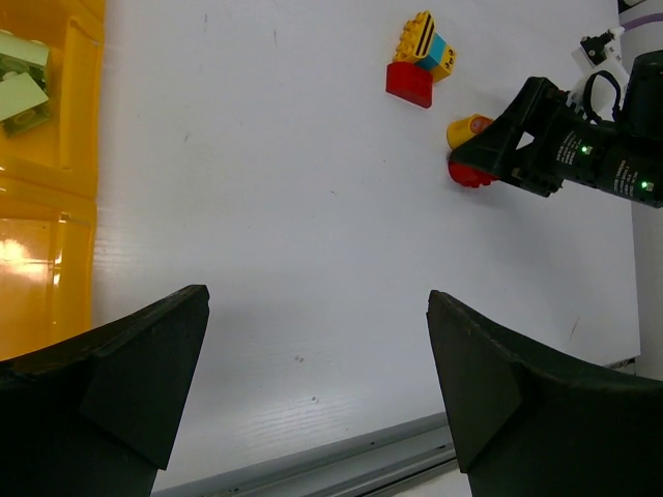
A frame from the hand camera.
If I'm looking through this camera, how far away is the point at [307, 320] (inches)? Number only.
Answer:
15
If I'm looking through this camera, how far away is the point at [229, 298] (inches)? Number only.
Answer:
13
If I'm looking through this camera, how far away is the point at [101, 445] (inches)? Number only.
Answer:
3
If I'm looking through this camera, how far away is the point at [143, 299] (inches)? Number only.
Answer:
12
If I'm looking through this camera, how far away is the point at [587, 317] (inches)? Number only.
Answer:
26
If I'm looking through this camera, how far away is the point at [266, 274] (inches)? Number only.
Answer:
14
